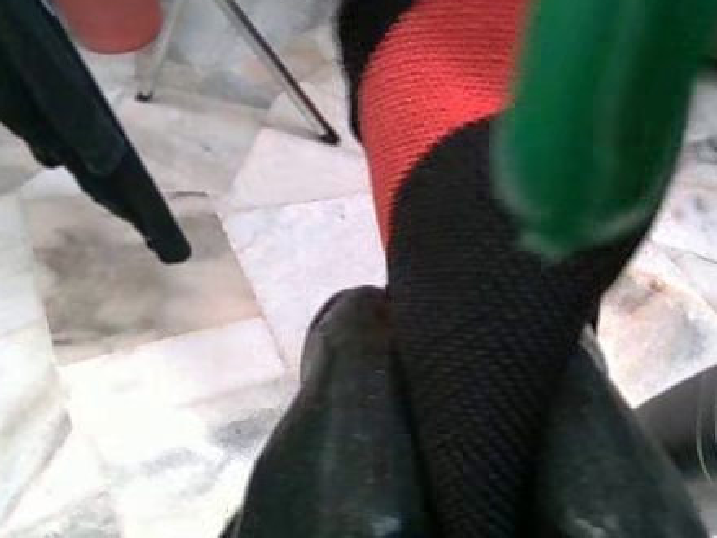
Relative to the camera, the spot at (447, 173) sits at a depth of 68 mm.
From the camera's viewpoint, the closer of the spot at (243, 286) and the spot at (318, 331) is the spot at (318, 331).
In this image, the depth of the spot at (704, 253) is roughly 1087 mm.
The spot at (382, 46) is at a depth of 82 mm.
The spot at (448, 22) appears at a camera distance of 77 mm.
